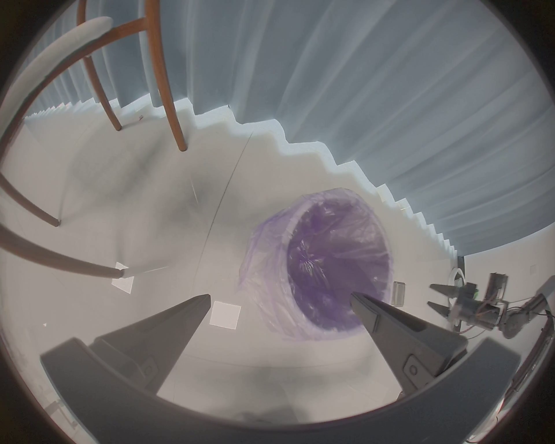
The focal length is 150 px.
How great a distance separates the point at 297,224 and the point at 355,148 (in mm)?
454

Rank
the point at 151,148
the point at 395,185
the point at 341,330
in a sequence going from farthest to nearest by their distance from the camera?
the point at 395,185
the point at 151,148
the point at 341,330

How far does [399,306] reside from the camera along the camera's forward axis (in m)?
0.53

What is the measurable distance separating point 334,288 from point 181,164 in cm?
55.4

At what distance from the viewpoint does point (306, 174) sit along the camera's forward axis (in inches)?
21.53

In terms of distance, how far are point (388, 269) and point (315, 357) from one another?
377 millimetres

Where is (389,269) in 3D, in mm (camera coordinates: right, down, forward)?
(214, 91, 237)

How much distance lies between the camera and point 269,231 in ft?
0.71

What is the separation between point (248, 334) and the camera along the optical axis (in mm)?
342

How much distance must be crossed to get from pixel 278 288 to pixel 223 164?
1.377 feet

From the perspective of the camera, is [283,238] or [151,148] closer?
[283,238]

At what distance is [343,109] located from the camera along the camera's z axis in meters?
0.42

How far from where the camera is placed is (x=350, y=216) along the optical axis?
0.27m

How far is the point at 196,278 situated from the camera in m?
0.34

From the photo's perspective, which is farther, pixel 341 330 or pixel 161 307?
pixel 161 307

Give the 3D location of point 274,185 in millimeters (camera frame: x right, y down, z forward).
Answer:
(-9, -121, 489)

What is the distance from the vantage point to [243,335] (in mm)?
337

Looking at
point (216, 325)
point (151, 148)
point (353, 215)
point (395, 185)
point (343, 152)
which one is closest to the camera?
point (353, 215)

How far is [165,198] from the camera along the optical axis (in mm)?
367

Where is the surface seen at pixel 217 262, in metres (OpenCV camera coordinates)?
(-0.156, 0.105, 0.373)

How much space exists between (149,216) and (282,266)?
15.86 inches

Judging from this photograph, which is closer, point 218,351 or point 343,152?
point 218,351

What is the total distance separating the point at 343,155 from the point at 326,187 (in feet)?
0.48
